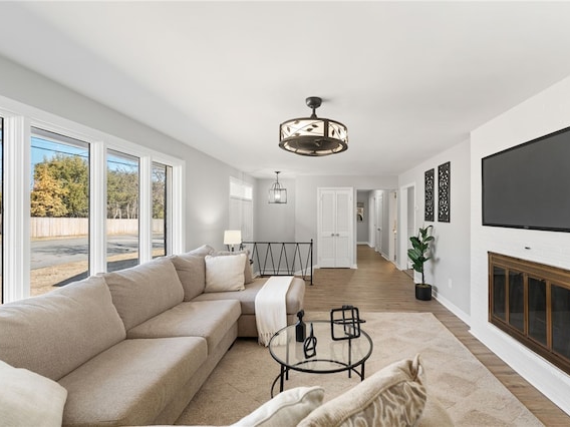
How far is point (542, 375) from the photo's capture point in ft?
7.68

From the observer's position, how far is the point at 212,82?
228 cm

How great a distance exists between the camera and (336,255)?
763 centimetres

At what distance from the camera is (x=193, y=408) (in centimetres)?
218

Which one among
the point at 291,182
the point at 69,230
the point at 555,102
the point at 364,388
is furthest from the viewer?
the point at 291,182

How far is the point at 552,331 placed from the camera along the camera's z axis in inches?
88.1

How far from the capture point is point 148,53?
1.88m

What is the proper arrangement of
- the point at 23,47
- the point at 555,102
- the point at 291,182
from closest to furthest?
1. the point at 23,47
2. the point at 555,102
3. the point at 291,182

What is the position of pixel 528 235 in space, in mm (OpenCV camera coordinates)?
(2106, 187, 2509)

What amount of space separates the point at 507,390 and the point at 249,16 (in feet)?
10.6

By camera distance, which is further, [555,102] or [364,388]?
[555,102]

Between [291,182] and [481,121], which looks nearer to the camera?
[481,121]

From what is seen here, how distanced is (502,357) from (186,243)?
3.94 m

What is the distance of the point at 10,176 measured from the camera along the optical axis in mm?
2073

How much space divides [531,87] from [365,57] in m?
1.48

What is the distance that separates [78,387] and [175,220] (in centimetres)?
271

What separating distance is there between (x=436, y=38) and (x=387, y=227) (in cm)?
817

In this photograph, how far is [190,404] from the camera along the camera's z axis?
2.23 meters

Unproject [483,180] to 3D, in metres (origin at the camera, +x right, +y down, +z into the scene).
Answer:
(2.17, -0.36, 3.19)

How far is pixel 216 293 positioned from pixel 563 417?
315 centimetres

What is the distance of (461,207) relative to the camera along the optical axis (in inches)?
159

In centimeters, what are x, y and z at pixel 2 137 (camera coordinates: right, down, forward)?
(-190, -51, 207)

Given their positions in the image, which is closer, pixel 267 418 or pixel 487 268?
pixel 267 418
